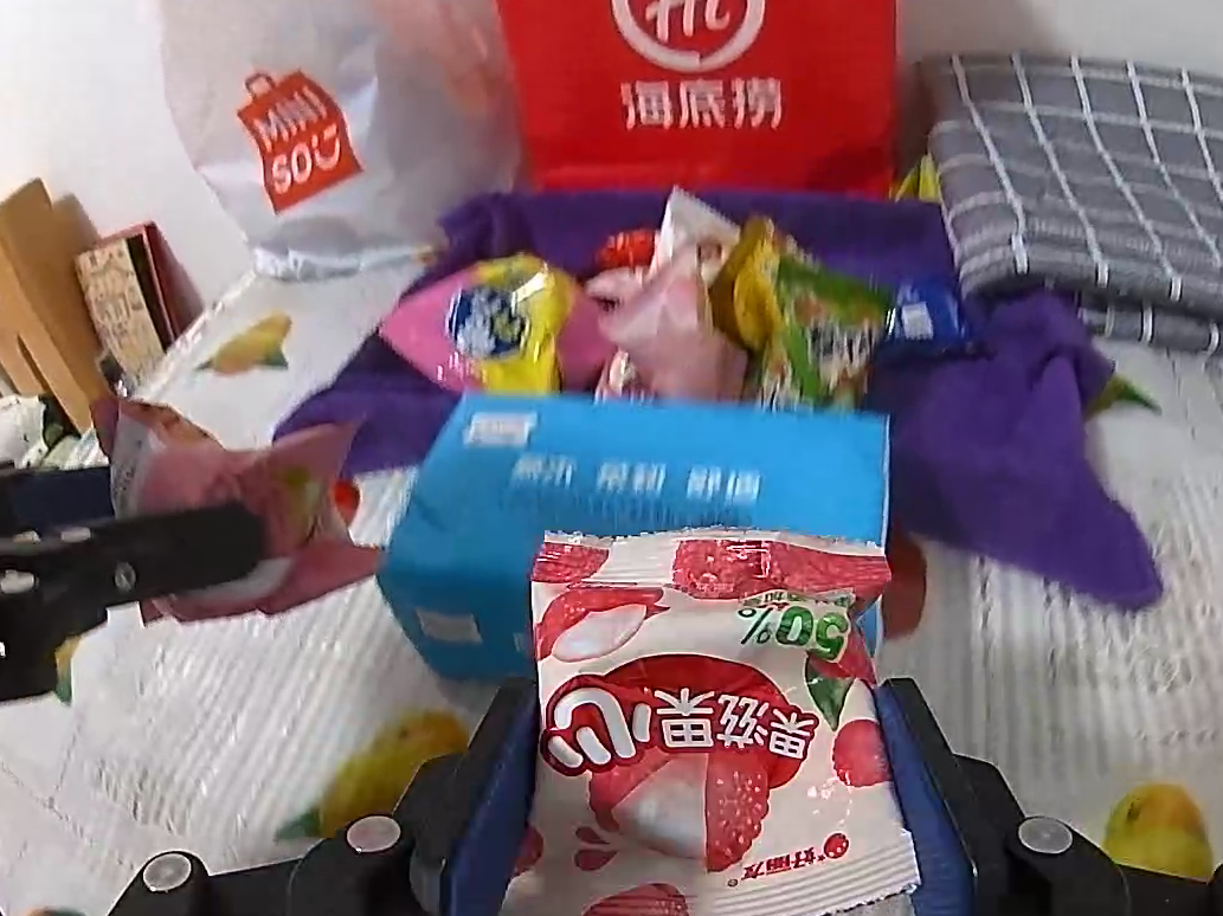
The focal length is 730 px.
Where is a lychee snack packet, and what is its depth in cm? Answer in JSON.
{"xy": [710, 756], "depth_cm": 10.4}
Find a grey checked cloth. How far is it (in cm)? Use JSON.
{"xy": [1204, 212], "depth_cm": 34.4}
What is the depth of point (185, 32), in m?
0.300
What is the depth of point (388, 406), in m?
0.297
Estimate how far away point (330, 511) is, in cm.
16.3
